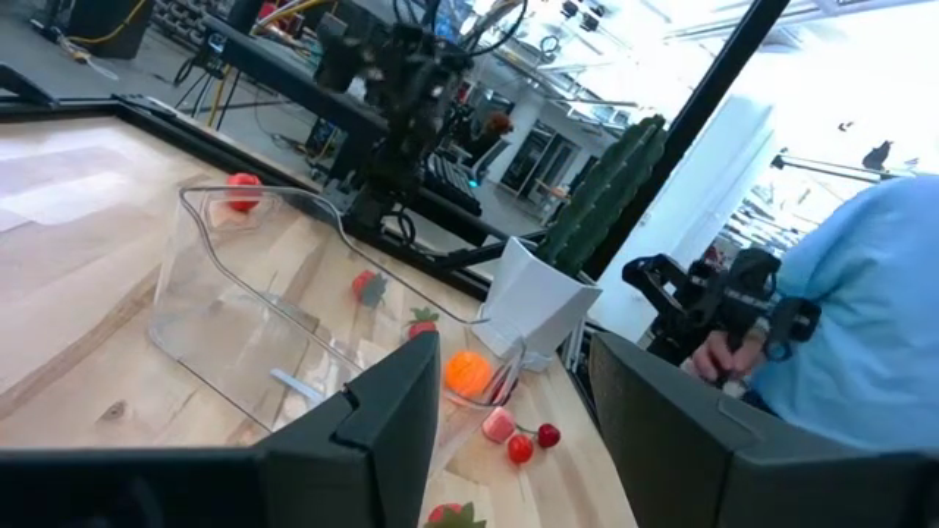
Where is the fruit located at (520,442) vertically relative to where my hand is pointing, in the wrist camera image?
Down: 20.8 centimeters.
If we only count the gripper's forward direction, how far is the fruit located at (520,442) from the fingertips?
21.6 centimeters.
Is the fruit located at (520,442) to the gripper's left or to its right?
Right.
